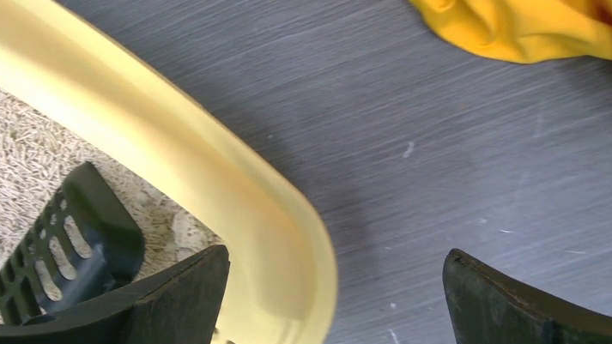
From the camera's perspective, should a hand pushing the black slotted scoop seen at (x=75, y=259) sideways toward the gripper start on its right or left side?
left
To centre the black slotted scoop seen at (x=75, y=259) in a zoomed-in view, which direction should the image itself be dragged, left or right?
right
